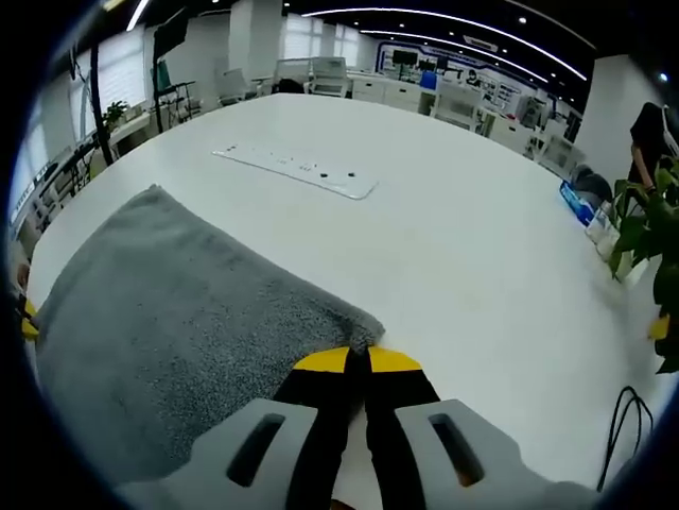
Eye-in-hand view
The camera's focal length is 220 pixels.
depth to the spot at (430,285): 6.6in
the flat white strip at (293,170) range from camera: 10.7in
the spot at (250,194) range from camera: 9.1in
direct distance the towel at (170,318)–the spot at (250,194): 6.3in
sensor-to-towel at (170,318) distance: 4.5in
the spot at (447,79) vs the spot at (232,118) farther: The spot at (447,79)
